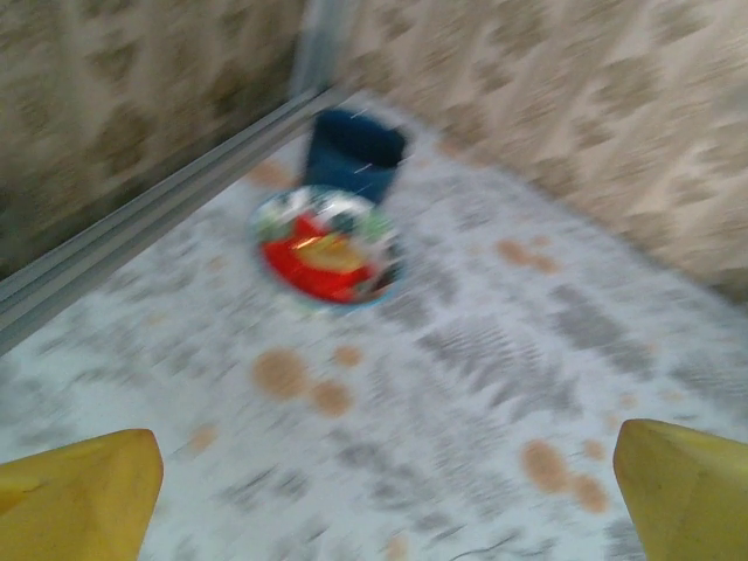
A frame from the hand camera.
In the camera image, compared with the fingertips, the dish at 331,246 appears higher.
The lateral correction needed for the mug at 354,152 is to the left.
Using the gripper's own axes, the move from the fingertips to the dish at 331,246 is 4 cm to the left, 6 cm down and 27 cm forward.
